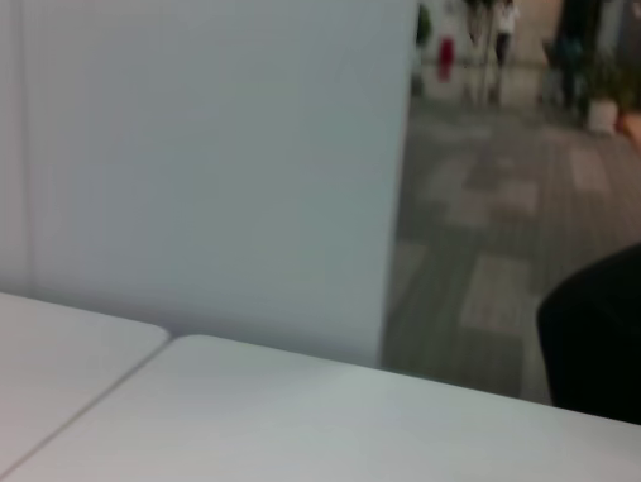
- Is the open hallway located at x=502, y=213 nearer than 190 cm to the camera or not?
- No
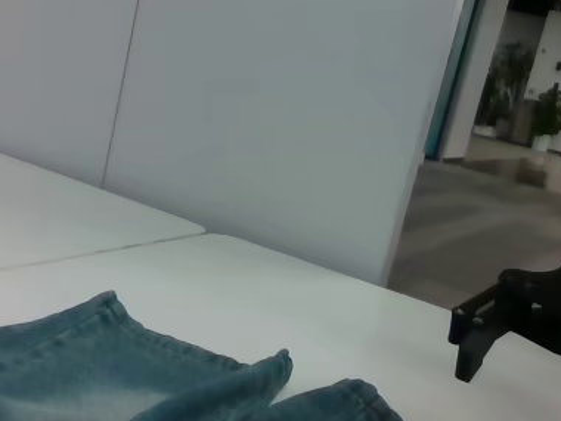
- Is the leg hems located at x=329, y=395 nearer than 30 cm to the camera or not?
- No
